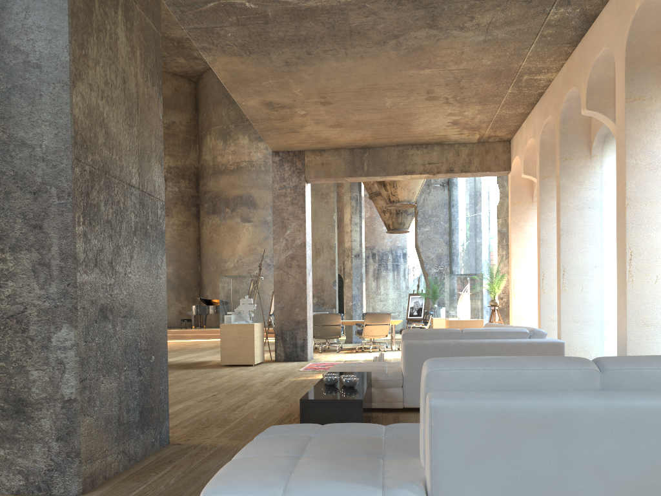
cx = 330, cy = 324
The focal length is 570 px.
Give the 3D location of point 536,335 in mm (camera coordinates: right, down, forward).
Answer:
(1782, 93, 4900)

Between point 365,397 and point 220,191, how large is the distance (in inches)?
876

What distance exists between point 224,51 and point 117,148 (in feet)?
12.7

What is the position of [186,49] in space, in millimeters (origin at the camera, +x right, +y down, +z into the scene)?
(-5789, -11043, 22762)

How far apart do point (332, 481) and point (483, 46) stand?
20.2ft

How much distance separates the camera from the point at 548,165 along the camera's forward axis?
8.08m

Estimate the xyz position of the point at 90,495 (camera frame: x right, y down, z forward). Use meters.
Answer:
(-1.17, 0.83, 2.77)

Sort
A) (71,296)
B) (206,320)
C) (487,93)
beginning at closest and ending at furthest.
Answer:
(71,296)
(487,93)
(206,320)

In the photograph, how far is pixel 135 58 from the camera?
3.42m

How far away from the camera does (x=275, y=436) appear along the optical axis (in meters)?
2.34

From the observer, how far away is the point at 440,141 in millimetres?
9929

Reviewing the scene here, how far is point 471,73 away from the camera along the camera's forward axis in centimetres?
712

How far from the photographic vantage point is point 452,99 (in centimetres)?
795

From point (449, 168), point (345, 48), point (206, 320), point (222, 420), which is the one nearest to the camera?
point (222, 420)

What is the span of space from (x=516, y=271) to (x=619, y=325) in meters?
4.82

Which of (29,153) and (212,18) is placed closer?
(29,153)

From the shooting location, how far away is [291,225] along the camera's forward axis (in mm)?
10381

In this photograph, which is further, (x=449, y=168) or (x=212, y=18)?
(x=449, y=168)

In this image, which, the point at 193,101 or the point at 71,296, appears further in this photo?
the point at 193,101

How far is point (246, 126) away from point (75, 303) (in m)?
23.0

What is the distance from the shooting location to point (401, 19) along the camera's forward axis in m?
5.78

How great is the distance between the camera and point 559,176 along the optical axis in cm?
715

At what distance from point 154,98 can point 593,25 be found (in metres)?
4.76
